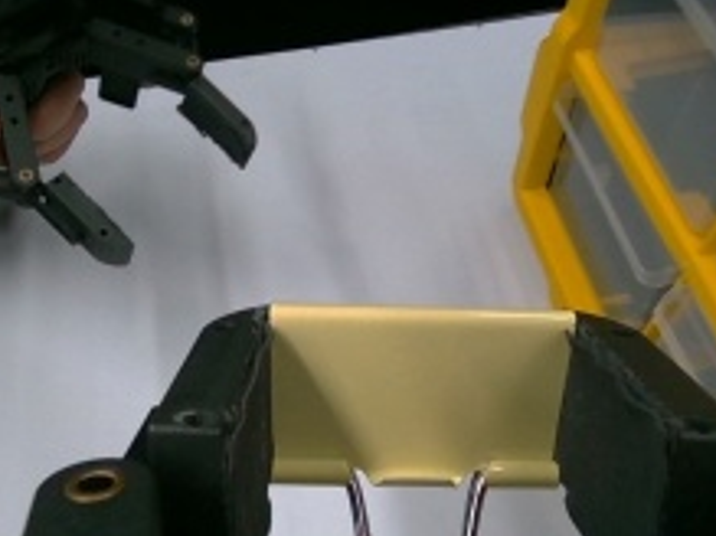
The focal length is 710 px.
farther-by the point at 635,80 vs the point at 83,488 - 9.6 inches
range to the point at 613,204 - 12.5 inches
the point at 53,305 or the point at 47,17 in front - The point at 47,17
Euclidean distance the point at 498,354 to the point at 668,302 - 8.7 inches
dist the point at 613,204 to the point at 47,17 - 9.9 inches
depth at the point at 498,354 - 3.6 inches
